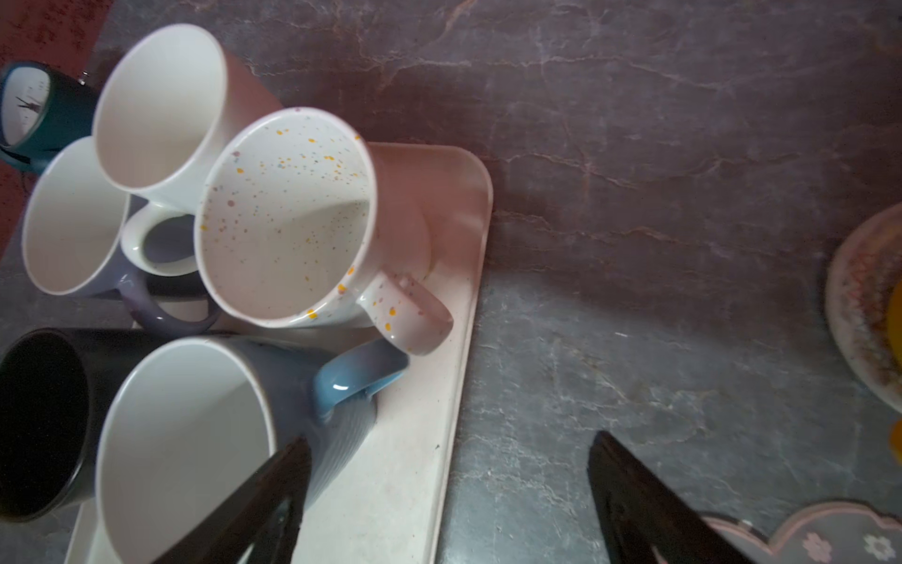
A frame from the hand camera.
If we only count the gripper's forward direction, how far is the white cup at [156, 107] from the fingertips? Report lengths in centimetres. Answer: around 13 centimetres
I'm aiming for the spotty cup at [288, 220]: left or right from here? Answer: left
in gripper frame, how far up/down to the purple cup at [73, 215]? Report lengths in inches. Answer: 1 inch up
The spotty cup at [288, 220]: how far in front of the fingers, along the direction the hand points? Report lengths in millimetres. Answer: around 120 millimetres
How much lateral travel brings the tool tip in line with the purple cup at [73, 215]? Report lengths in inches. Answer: 9 inches left
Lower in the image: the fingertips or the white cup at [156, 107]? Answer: the fingertips
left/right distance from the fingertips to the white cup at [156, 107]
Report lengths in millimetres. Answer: 155 millimetres left
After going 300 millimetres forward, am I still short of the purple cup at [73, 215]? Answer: no
